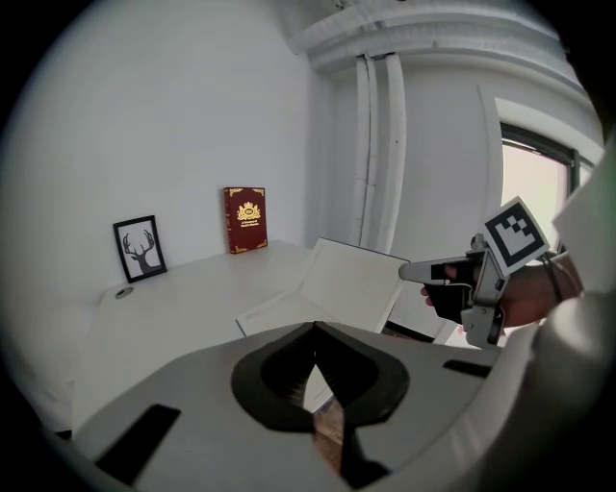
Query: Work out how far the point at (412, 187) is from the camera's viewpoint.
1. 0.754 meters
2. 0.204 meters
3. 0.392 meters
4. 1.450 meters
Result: 1. 0.754 meters
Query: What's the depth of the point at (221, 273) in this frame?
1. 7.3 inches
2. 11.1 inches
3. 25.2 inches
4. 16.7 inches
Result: 4. 16.7 inches
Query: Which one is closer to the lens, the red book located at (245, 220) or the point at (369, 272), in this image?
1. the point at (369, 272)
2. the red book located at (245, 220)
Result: 1. the point at (369, 272)
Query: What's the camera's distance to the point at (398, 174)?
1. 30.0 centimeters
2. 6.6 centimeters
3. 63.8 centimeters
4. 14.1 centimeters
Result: 3. 63.8 centimeters
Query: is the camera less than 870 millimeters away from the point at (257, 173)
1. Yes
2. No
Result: 1. Yes
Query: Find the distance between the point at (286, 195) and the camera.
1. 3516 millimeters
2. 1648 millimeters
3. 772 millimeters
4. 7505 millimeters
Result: 3. 772 millimeters
